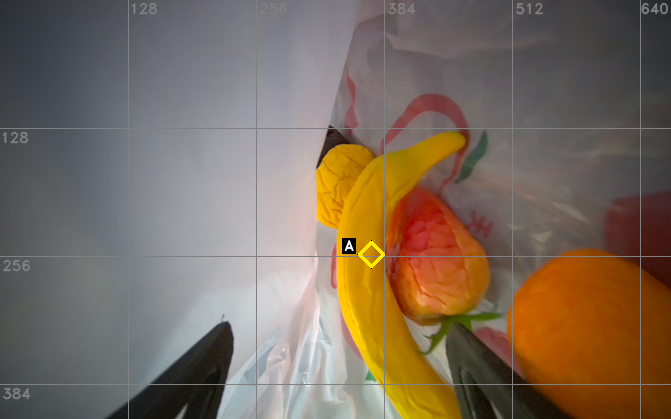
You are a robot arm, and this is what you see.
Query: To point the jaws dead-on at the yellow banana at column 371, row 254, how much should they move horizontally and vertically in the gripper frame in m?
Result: Right 0.015 metres, up 0.018 metres.
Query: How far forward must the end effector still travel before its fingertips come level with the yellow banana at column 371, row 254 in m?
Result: 0.028 metres.
